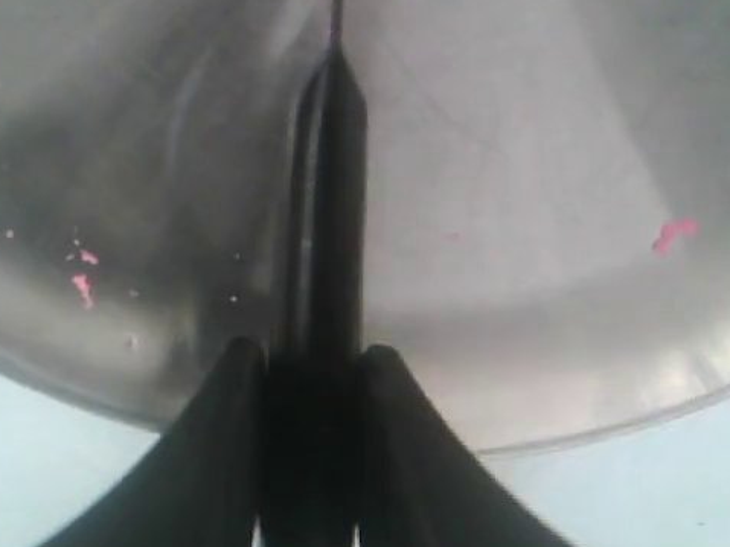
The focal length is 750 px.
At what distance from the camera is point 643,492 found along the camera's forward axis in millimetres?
173

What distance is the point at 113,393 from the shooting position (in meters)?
0.14

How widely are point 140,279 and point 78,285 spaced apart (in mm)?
11

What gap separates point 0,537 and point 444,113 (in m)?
0.12

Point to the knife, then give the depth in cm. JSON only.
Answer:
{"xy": [329, 200], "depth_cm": 12.1}

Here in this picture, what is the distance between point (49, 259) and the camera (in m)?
0.13

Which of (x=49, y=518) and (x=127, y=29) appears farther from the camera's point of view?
(x=49, y=518)

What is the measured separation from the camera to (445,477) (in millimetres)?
83

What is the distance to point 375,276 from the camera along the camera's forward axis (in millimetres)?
139

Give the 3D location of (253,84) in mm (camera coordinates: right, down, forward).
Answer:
(-18, -31, 122)

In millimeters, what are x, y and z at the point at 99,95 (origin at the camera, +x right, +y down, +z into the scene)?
(-43, -29, 120)

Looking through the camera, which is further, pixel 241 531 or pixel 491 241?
pixel 491 241

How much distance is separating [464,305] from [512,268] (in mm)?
11

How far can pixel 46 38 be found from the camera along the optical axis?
11.5 cm

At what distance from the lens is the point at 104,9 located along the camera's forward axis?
0.12 metres

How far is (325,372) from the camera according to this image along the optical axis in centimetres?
11.1

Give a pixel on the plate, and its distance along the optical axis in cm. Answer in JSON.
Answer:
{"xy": [532, 168], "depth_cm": 13.5}

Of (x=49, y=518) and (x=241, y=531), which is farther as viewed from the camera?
(x=49, y=518)

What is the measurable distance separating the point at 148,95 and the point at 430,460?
0.07 m
